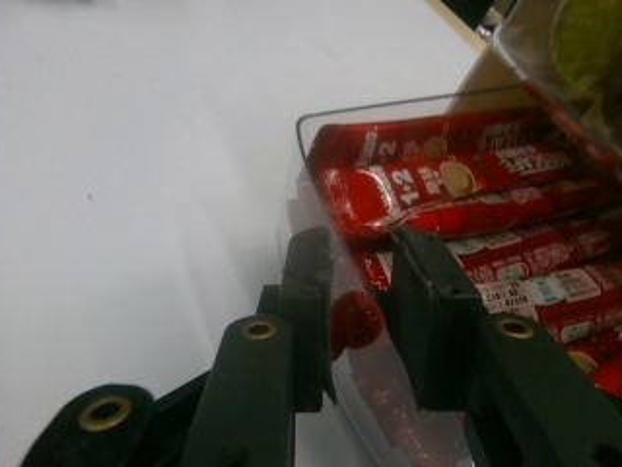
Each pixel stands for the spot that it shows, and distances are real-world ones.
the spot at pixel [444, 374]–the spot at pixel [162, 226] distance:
143 mm
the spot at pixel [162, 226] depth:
184 mm
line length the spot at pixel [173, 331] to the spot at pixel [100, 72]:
161 mm
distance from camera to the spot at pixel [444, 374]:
75 mm
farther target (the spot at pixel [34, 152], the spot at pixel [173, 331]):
the spot at pixel [34, 152]
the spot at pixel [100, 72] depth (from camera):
235 mm
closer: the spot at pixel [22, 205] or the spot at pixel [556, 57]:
the spot at pixel [556, 57]
